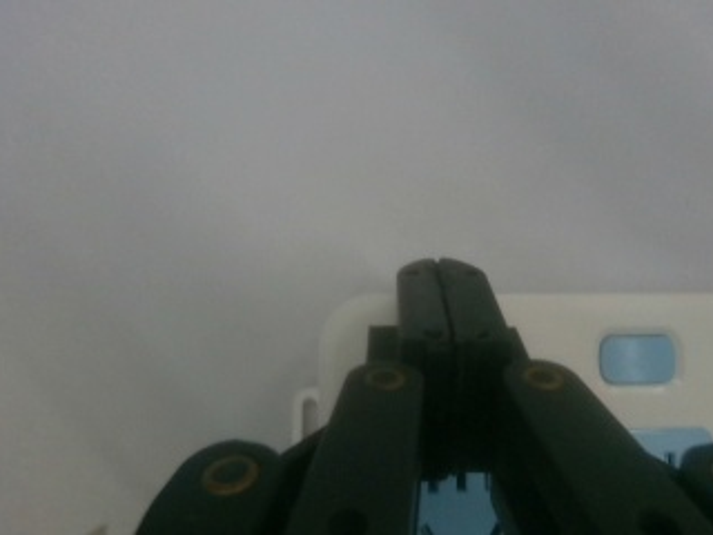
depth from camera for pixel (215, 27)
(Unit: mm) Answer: 148 mm
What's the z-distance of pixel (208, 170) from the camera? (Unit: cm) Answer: 14.5 cm
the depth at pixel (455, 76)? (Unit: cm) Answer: 14.6 cm
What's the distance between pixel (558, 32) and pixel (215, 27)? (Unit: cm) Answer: 10.6 cm
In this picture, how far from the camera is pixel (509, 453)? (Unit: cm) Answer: 6.9 cm
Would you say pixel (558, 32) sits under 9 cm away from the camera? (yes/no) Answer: No
